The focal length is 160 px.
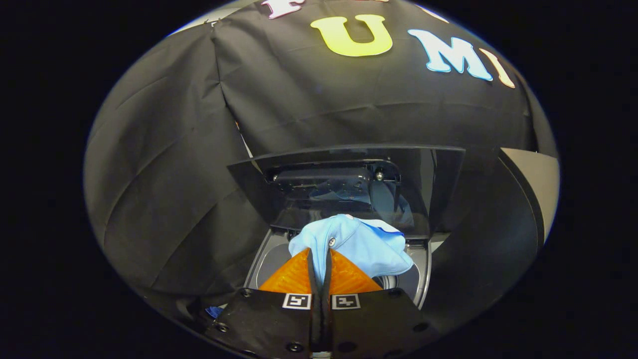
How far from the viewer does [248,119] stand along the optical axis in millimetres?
592

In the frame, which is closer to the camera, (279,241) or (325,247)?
(325,247)

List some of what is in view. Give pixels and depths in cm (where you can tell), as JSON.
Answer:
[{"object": "raised lid", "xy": [344, 187], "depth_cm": 21.5}, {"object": "shirt", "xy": [355, 243]}, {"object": "washer", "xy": [418, 278], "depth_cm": 19.1}]

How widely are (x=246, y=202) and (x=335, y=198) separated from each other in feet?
1.990

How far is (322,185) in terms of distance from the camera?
0.738 ft

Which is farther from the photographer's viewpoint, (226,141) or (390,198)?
(226,141)

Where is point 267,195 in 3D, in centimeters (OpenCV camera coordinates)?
(-10.1, 1.8, 28.0)

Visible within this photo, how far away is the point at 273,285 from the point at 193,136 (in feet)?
2.207

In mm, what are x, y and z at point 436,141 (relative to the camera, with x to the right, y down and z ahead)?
(501, -227, 575)

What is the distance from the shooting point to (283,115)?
606mm

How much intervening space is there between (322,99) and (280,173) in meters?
0.503

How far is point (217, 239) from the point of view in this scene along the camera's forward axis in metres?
0.599

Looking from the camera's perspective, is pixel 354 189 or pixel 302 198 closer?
pixel 354 189

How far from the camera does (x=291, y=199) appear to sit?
10.62 inches

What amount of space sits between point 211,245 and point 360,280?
2.505ft

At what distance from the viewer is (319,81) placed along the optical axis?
51.6 cm

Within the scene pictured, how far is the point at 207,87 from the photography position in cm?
42.3

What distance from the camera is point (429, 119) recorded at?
1.729 ft
